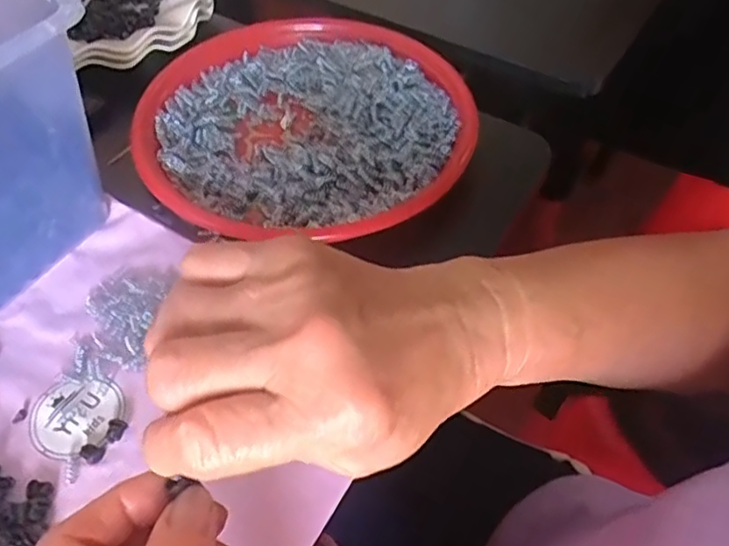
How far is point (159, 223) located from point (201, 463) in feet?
0.858

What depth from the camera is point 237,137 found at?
47.0 centimetres

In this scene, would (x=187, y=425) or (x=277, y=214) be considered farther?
(x=277, y=214)

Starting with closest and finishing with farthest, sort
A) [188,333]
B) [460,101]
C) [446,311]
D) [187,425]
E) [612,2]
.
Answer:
[187,425]
[188,333]
[446,311]
[460,101]
[612,2]

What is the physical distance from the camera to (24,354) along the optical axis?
14.11 inches

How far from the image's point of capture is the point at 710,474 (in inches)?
11.10

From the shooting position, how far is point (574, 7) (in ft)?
3.488

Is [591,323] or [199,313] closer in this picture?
[199,313]

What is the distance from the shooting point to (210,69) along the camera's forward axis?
504 millimetres

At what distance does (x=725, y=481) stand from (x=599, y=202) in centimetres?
103.8

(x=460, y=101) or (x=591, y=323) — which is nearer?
(x=591, y=323)

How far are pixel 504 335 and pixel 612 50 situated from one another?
1.040 metres

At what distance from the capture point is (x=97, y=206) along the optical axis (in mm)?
405

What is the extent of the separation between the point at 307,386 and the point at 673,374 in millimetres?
217

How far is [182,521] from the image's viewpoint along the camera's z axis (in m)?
0.212

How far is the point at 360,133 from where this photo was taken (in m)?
0.455

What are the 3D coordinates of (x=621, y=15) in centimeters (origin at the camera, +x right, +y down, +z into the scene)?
(41.8, -41.9, 102.5)

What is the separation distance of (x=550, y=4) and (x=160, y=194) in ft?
2.969

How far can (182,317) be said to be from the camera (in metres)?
0.213

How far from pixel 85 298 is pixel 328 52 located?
273 mm

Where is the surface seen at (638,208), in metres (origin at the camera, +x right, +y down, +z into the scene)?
(0.538, -0.127, 1.240)

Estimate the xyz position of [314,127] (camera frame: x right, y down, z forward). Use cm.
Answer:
(-3.7, -10.9, 47.3)

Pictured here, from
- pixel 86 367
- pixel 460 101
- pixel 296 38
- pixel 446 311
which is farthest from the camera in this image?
pixel 296 38
